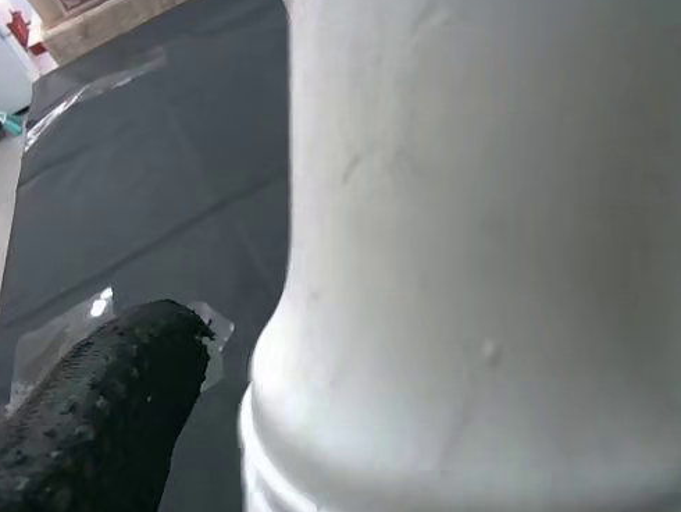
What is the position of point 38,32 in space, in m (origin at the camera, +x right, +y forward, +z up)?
(-0.549, 1.012, 0.405)

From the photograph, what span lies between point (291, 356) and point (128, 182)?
356mm

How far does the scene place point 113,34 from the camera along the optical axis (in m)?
1.00

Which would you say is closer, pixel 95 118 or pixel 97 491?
pixel 97 491

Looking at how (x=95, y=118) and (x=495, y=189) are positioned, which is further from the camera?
(x=95, y=118)

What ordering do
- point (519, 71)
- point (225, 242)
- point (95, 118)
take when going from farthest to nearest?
1. point (95, 118)
2. point (225, 242)
3. point (519, 71)

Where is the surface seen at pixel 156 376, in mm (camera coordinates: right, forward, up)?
(-25, 77, -17)

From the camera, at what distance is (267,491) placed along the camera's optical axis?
6.1cm

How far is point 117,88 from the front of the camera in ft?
1.81

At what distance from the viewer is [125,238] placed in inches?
12.98

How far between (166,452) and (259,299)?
17.0cm

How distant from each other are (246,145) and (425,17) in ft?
1.03

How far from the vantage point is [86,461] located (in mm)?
60

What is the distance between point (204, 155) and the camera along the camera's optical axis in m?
0.37

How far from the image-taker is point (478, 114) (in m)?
0.06

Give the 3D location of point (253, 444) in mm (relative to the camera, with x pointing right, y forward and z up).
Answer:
(-10, 63, -21)

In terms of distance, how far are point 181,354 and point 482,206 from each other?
5.3cm

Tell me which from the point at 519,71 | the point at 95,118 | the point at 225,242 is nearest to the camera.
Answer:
the point at 519,71

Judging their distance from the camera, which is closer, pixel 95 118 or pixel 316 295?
pixel 316 295

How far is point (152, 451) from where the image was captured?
71mm

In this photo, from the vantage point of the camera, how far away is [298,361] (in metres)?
0.06

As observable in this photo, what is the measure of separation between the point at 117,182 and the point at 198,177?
0.08 m

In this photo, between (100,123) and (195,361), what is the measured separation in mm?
466
